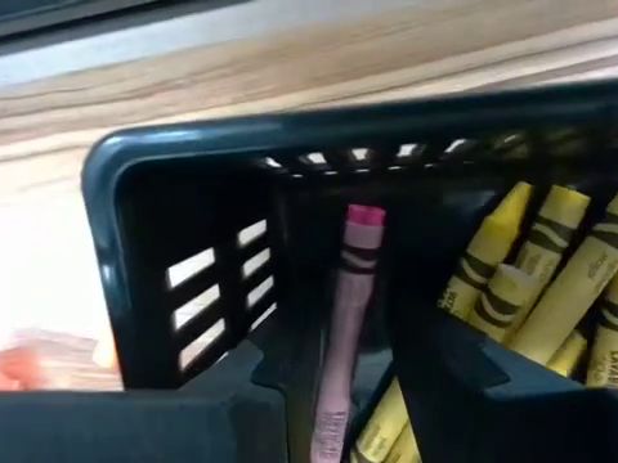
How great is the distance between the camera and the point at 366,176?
96 mm

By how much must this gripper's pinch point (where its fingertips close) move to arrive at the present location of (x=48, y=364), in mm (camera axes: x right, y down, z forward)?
(-86, 17, 8)

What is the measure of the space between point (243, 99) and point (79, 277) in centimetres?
6.3

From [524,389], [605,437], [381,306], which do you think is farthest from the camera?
[381,306]

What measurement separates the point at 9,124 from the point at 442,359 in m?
0.11

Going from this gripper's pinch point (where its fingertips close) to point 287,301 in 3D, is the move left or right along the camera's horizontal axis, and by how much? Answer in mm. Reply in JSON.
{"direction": "left", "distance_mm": 18}

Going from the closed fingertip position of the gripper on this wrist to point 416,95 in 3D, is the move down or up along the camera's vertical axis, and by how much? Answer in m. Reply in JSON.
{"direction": "up", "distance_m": 0.050}

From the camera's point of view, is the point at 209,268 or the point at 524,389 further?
the point at 209,268

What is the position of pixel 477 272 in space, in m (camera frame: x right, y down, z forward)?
(0.038, 0.009, 0.093)

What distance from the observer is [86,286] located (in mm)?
110

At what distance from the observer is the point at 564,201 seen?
0.09 m

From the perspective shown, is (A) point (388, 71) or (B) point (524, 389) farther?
(A) point (388, 71)

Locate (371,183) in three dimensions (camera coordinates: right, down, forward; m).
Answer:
(0.015, -0.011, 0.097)

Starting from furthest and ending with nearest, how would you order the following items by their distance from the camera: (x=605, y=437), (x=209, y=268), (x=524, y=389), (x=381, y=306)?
1. (x=381, y=306)
2. (x=209, y=268)
3. (x=524, y=389)
4. (x=605, y=437)

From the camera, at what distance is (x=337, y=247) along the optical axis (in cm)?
9.8

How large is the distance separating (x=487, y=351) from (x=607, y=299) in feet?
0.15

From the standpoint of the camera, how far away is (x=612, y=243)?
85 mm

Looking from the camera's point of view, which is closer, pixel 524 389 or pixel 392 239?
pixel 524 389

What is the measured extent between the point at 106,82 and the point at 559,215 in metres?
0.10

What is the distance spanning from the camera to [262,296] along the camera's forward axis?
0.320 ft

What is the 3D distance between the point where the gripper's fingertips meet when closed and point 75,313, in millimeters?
76

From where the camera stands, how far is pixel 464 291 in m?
0.09

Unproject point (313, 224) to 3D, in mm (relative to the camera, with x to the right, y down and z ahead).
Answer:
(1, -2, 101)

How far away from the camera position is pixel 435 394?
73 millimetres

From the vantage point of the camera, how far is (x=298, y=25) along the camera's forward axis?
0.09 m

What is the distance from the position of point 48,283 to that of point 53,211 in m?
0.02
